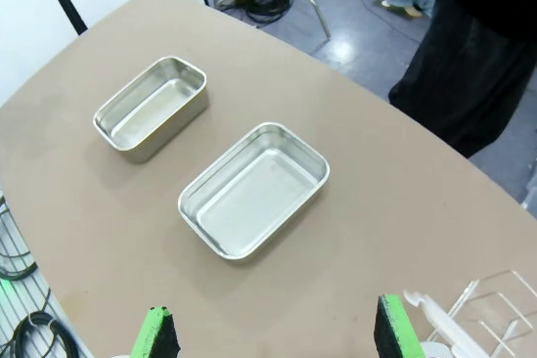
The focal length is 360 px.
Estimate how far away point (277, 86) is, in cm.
57.7
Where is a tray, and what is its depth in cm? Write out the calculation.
Pixel: (261, 181)
Edges: (201, 237), (302, 141)
Size in pixels = √((302 − 201)² + (237 − 141)²) = 139 px
True size ≈ 19.1 cm
Distance = focal length × true size ÷ size in pixels = 360 × 19.1 ÷ 139 = 49.5 cm
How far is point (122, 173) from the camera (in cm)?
54.6
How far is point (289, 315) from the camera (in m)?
0.44
